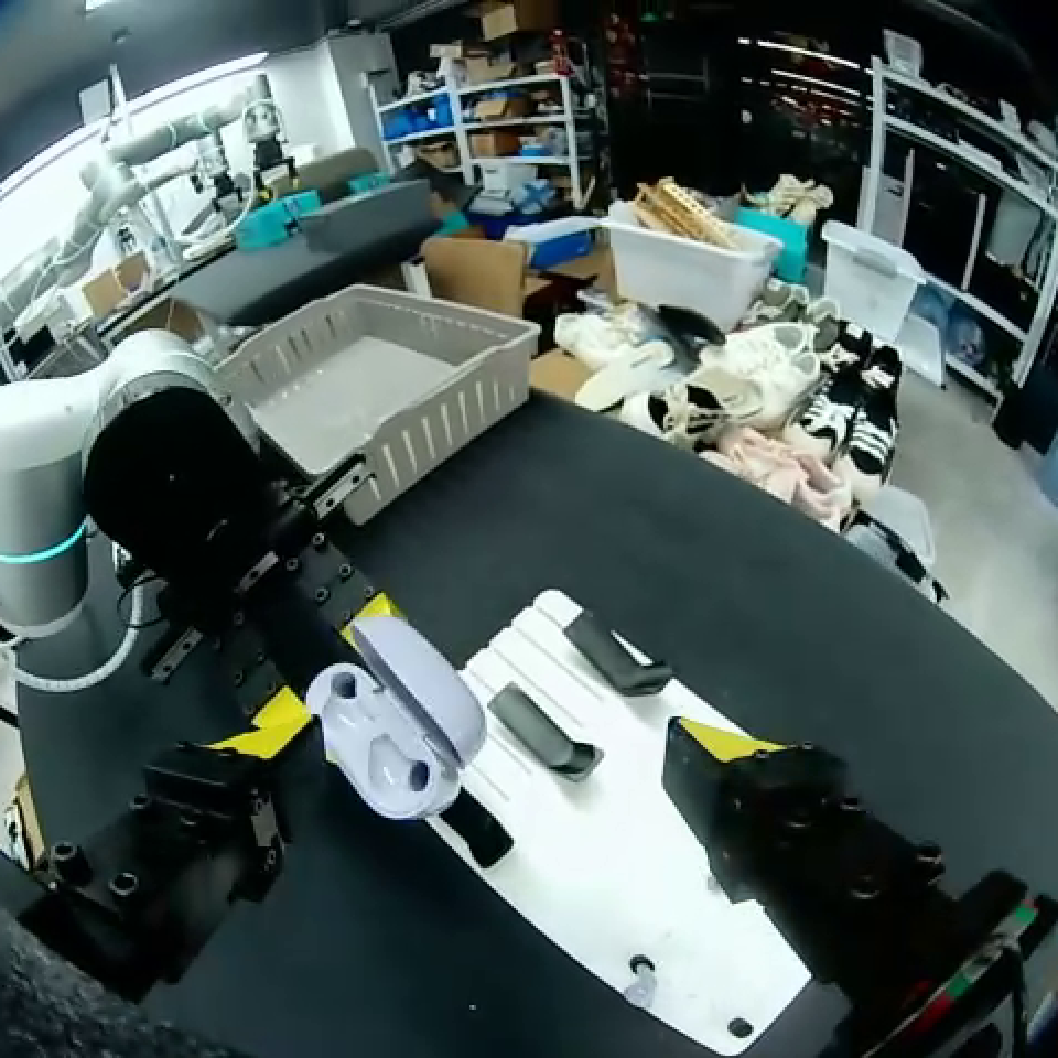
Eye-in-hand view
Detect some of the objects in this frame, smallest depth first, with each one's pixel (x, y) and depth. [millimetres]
1. white plastic board: [605, 865], 201 mm
2. gray plastic crate: [400, 380], 513 mm
3. black and white sneaker: [865, 461], 582 mm
4. black and white sneaker: [821, 426], 637 mm
5. white shoe: [693, 411], 658 mm
6. blue plastic bin: [790, 265], 904 mm
7. white plastic bin: [651, 267], 937 mm
8. blue plastic bin: [272, 223], 1401 mm

